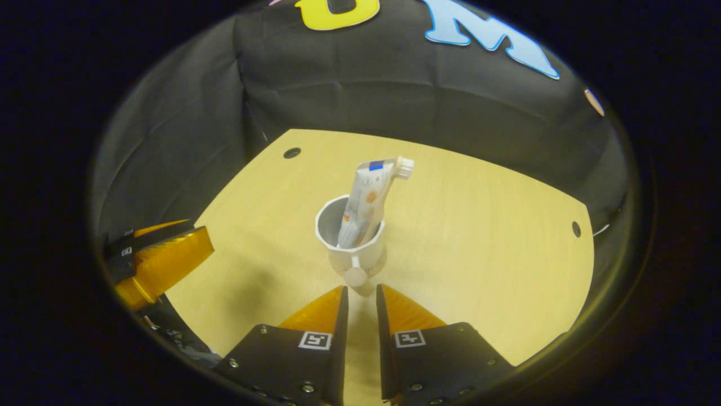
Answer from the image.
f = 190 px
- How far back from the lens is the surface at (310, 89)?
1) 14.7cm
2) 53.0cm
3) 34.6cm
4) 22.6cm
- 2
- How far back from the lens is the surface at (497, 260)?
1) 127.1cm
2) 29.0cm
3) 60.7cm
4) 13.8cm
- 2
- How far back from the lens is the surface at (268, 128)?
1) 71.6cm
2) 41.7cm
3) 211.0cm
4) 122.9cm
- 1
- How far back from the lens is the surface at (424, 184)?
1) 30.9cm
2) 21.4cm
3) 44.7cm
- 3
